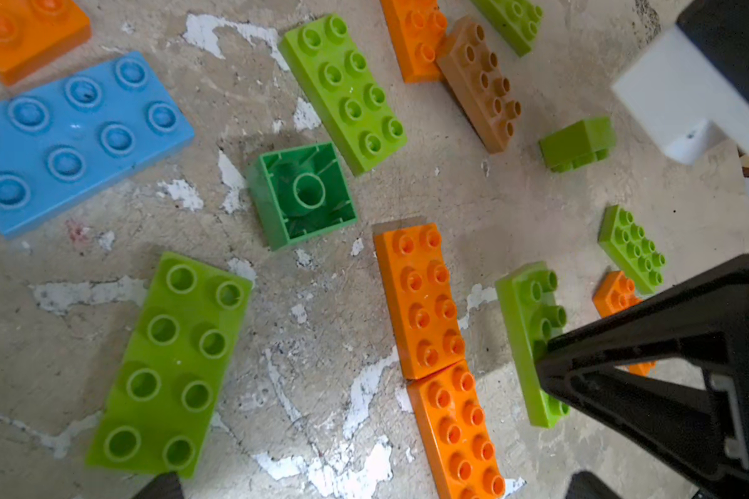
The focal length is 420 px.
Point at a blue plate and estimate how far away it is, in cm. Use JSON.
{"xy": [56, 141], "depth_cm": 12.8}
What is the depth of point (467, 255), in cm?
22.9
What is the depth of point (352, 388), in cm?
18.1
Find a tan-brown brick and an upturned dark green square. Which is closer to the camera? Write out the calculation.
Tan-brown brick: at (479, 82), depth ≈ 21.8 cm
Upturned dark green square: at (305, 194), depth ≈ 16.5 cm
Depths: 16.5 < 21.8
Answer: upturned dark green square
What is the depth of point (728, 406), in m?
0.125
